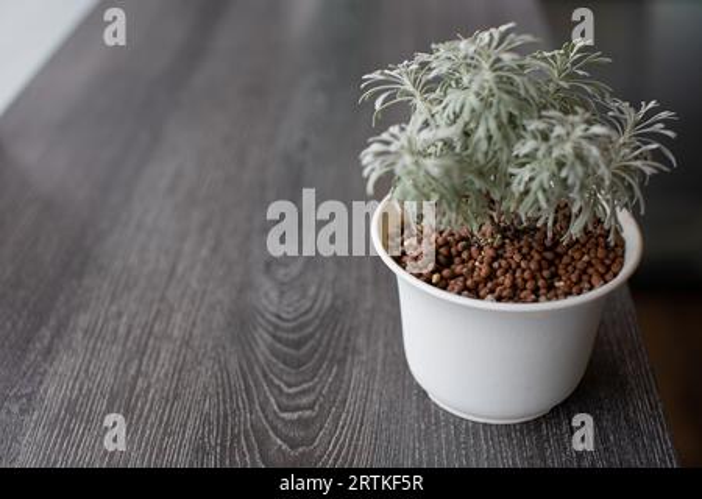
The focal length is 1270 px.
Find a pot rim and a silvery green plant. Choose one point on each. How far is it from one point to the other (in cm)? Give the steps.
Pot rim: at (521, 307), depth ≈ 59.7 cm
Silvery green plant: at (514, 136), depth ≈ 58.1 cm
Offset in the image plane ≈ 7.9 cm
Depth offset = 59.7 - 58.1 = 1.6 cm
Straight-line distance = sqrt(offset in the image plane^2 + depth offset^2) = sqrt(7.9^2 + 1.6^2) = 8.1 cm
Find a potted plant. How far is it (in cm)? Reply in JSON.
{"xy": [507, 214], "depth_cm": 62.9}
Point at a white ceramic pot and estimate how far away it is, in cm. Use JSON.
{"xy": [499, 340], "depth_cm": 61.7}
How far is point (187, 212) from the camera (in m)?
0.837
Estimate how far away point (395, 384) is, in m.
0.688
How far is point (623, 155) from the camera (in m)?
0.593
